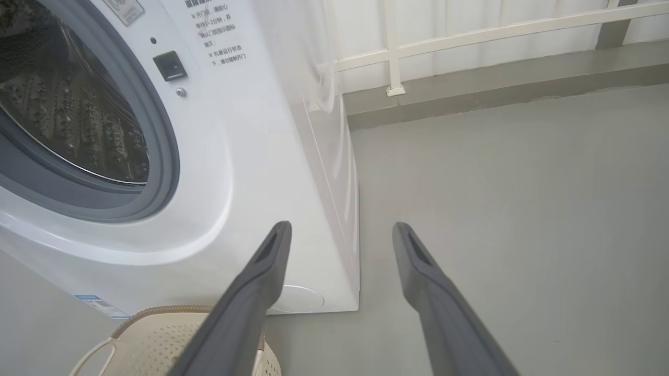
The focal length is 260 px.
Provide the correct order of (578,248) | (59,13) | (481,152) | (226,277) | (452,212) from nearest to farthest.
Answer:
1. (59,13)
2. (226,277)
3. (578,248)
4. (452,212)
5. (481,152)

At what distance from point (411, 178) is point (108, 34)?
64.8 centimetres

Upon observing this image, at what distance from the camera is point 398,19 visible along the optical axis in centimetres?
81.3

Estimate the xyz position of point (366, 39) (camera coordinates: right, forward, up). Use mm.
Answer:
(107, 853, 502)

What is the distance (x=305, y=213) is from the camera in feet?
0.980

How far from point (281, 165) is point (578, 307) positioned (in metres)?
0.504

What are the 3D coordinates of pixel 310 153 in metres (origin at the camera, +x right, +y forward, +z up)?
(-0.025, 0.264, 0.036)

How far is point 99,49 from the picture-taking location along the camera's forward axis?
210 millimetres

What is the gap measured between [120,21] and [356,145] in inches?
28.33

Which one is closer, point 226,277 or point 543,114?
point 226,277

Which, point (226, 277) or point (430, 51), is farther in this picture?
point (430, 51)

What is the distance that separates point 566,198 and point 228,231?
66.8 centimetres

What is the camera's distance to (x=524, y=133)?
72.0 cm

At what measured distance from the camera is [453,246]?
52.0 centimetres

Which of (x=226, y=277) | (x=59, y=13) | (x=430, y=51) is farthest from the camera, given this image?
(x=430, y=51)

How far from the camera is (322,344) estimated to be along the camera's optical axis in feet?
1.445

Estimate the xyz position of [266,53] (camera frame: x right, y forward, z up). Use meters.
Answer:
(-0.052, 0.192, 0.102)

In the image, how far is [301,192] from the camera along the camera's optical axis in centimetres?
27.9

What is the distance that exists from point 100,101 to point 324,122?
550mm

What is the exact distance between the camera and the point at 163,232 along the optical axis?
0.375m

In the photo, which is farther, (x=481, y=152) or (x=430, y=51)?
(x=430, y=51)

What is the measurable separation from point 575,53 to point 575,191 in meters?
0.697

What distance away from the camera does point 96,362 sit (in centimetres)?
37.9
